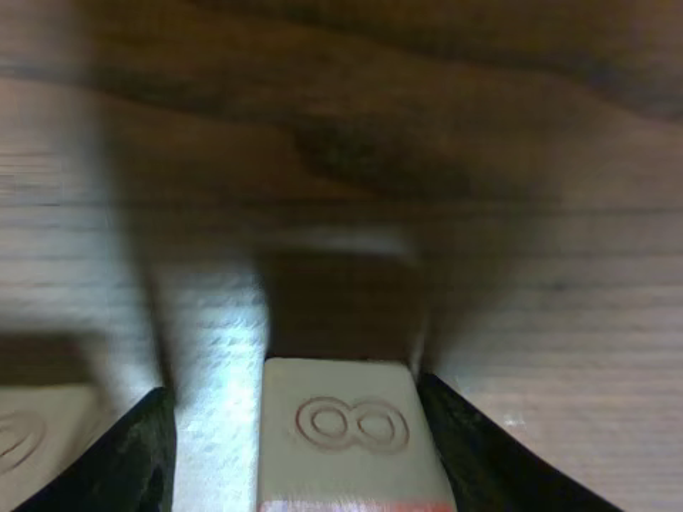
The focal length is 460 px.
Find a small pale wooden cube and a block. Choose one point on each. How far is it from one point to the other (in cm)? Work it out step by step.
Small pale wooden cube: pixel (13, 433), depth ≈ 8.8 cm
Block: pixel (349, 460), depth ≈ 7.1 cm
Offset across the image ≈ 6.2 cm
Depth offset = 8.8 - 7.1 = 1.7 cm
Distance = sqrt(offset across the image^2 + depth offset^2) = sqrt(6.2^2 + 1.7^2) = 6.4 cm
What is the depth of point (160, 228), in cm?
8.0
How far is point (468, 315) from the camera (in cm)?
8.9
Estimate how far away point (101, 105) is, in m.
0.070
